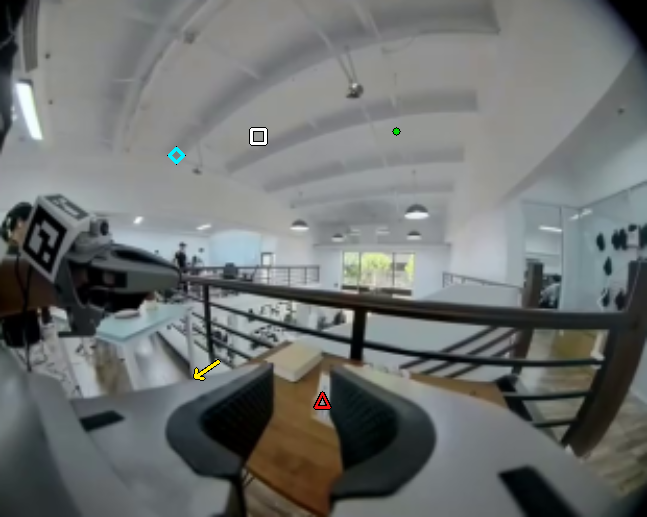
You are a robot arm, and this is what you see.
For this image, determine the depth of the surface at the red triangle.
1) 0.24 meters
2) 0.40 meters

2

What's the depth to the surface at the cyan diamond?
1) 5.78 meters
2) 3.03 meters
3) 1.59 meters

2

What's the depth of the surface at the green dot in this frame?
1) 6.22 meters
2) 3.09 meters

2

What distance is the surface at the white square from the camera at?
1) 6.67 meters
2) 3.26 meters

2

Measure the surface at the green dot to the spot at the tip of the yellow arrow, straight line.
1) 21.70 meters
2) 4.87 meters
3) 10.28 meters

2

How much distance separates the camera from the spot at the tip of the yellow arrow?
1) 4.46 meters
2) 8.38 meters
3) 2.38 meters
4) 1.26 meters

4

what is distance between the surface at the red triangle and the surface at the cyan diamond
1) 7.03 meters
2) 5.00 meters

2

